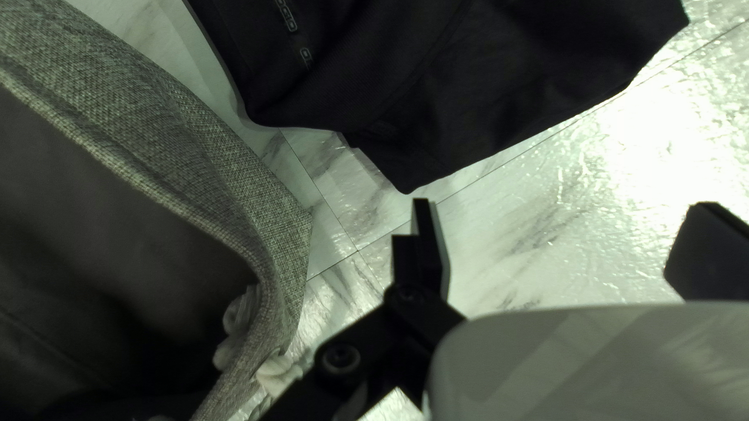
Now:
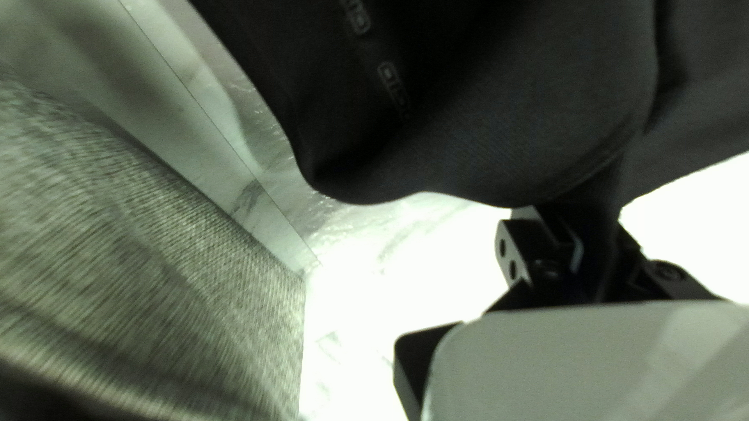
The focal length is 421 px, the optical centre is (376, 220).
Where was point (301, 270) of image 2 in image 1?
[310, 208]
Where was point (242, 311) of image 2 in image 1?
[259, 221]
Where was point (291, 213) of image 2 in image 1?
[304, 159]
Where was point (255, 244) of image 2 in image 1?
[274, 177]
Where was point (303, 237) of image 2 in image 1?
[313, 179]
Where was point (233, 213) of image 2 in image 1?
[262, 157]
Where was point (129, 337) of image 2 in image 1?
[175, 174]
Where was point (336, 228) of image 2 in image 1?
[338, 172]
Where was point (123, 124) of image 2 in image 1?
[193, 88]
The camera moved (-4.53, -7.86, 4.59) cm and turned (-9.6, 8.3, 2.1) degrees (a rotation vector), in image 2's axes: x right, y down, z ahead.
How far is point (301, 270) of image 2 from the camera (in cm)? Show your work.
In image 1: (310, 208)
Lens distortion: small
Corrected for the turn = (310, 208) rotated by (9.6, -8.3, -2.1) degrees = (242, 138)
Shift in y = 138 − 270 = -132 px
Pixels from centre = 138 − 220 = -82 px
Depth = (focal length × move down − pixels from centre × move ahead) ÷ shift = (421 × (-7.86) − (-82) × 4.59) ÷ (-132) = (-3309.06 − (-376.38)) ÷ (-132) = -2932.68 ÷ (-132) = 22.2 cm
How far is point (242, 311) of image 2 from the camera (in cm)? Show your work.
In image 1: (259, 221)
Lens distortion: small
Corrected for the turn = (259, 221) rotated by (9.6, -8.3, -2.1) degrees = (187, 154)
Shift in y = 154 − 311 = -157 px
Pixels from centre = 154 − 220 = -66 px
Depth = (focal length × move down − pixels from centre × move ahead) ÷ shift = (421 × (-7.86) − (-66) × 4.59) ÷ (-157) = (-3309.06 − (-302.94)) ÷ (-157) = -3006.12 ÷ (-157) = 19.1 cm
